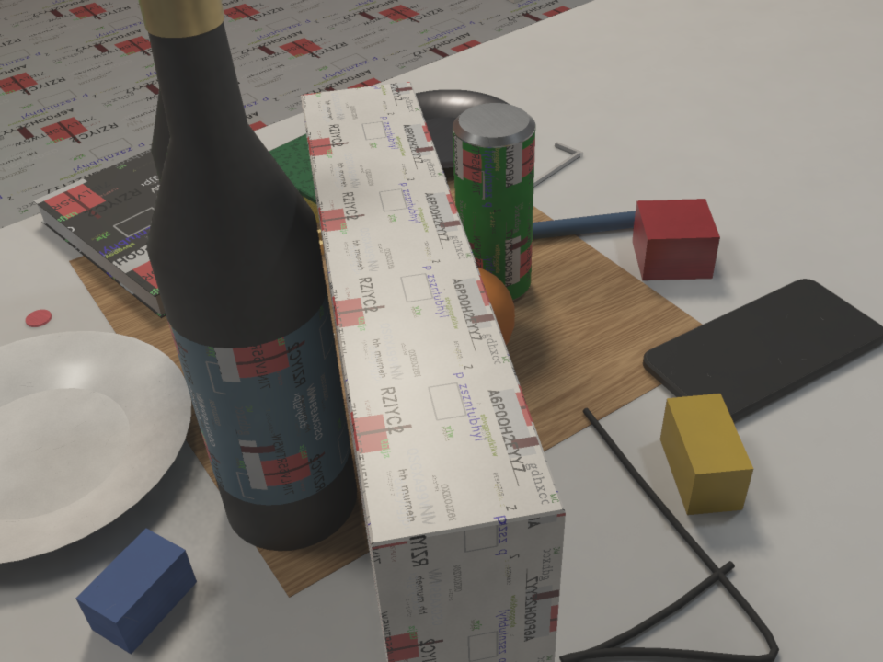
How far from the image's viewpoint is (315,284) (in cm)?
42.9

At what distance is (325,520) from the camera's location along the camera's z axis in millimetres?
513

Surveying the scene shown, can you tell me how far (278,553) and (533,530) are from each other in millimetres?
280

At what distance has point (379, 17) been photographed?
9.172 feet

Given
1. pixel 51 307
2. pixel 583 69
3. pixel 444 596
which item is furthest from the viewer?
pixel 583 69

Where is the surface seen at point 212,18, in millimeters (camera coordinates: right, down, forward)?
(-85, -116, 351)

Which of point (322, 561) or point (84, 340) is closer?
point (322, 561)

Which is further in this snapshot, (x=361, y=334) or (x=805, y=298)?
(x=805, y=298)

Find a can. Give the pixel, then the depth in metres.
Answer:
[497,189], 0.602 metres

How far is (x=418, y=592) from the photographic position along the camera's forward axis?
280 millimetres

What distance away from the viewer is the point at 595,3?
1070 millimetres

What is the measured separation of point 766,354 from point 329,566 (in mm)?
309

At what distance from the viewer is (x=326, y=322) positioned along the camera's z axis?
45.0 cm

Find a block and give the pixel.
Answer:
[705, 454]

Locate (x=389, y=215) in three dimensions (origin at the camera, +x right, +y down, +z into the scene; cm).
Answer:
(-2.1, -4.7, 38.3)

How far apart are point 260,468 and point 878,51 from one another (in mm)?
798

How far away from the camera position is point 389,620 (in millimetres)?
286

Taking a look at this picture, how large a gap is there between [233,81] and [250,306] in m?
0.09

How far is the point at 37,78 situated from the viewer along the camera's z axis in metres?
2.57
